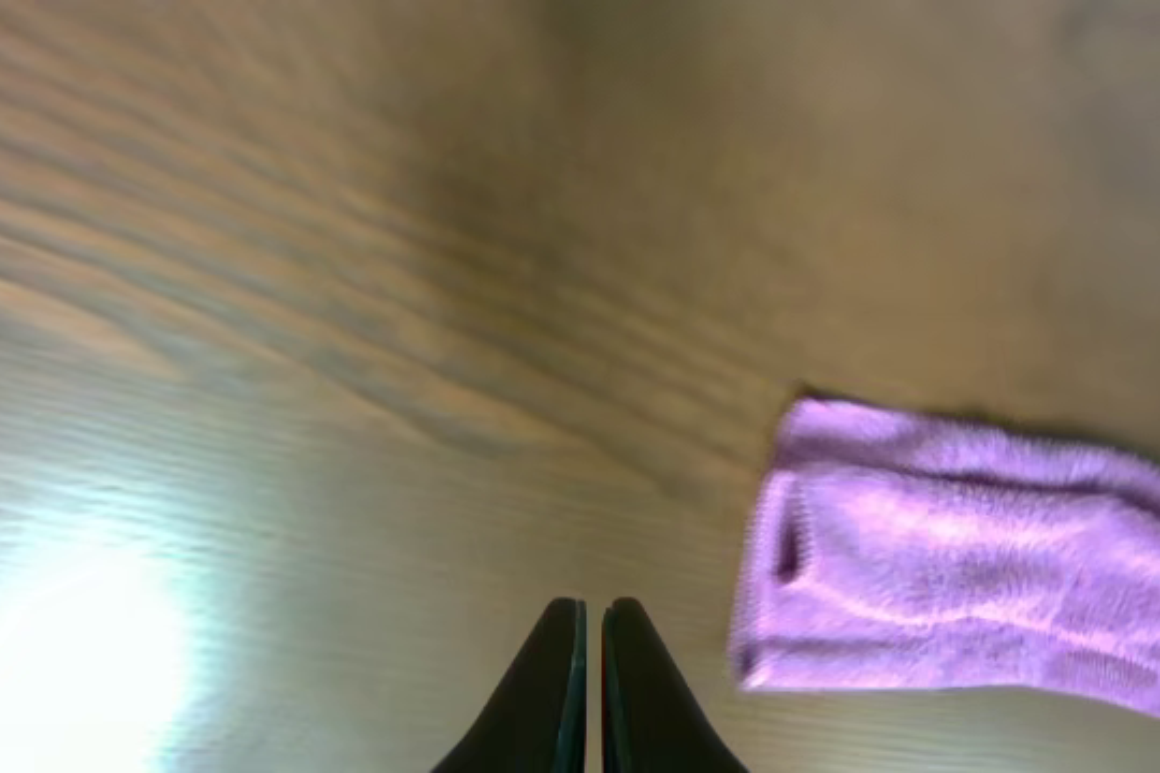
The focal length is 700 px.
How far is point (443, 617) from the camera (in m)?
0.235
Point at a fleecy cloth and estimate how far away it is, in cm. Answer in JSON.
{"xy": [978, 557], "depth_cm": 31.8}
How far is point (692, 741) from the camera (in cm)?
5.8
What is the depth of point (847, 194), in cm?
27.5
